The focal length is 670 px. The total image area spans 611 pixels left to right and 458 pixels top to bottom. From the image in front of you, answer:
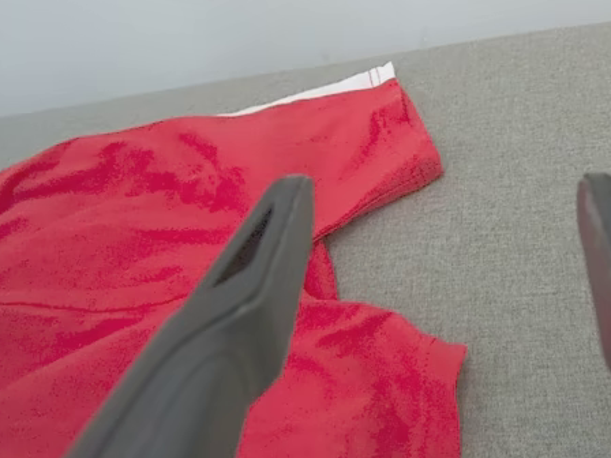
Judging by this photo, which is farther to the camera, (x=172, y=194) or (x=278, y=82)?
(x=278, y=82)

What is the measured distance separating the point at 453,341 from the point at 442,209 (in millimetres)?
75

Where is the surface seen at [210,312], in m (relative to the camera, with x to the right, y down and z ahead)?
(-0.011, 0.010, 0.087)

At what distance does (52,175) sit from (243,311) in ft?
1.148

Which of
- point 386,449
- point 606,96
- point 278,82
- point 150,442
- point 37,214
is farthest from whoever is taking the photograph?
point 278,82

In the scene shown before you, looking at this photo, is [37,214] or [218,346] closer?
[218,346]

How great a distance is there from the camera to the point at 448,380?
0.799ft

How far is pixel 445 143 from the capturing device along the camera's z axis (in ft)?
1.182

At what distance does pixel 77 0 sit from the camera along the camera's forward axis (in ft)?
2.238

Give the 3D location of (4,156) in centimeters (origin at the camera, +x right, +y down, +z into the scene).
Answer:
(-20.7, -5.4, 52.4)

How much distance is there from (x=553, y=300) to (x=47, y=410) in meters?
0.202

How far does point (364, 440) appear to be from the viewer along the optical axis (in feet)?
0.770

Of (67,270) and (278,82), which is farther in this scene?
(278,82)

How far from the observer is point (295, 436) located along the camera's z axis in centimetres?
24.2

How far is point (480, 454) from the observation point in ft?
0.787

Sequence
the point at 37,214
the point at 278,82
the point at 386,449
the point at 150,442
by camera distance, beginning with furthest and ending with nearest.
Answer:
the point at 278,82 > the point at 37,214 > the point at 386,449 > the point at 150,442

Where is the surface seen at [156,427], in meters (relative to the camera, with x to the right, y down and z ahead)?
(-0.014, 0.019, 0.073)

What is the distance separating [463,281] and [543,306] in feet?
0.122

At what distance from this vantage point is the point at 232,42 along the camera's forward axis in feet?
2.202

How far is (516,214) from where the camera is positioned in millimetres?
304

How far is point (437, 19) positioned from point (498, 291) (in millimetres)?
389

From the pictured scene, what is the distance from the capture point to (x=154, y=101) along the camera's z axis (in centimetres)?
53.4

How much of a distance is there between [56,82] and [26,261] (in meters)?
0.453
